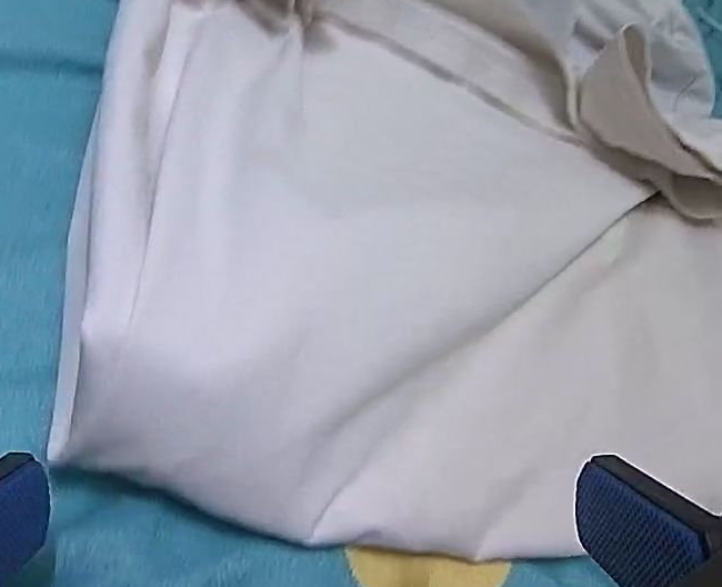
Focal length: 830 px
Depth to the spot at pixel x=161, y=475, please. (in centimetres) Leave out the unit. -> 20.3
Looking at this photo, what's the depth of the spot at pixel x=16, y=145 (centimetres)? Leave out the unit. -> 26.3
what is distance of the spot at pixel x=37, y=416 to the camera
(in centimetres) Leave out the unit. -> 22.0
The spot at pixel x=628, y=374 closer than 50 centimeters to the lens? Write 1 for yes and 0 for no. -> 1
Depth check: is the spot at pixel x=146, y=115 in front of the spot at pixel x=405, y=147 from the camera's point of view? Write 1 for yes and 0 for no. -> 1
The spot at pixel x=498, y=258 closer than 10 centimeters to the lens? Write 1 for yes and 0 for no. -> 0
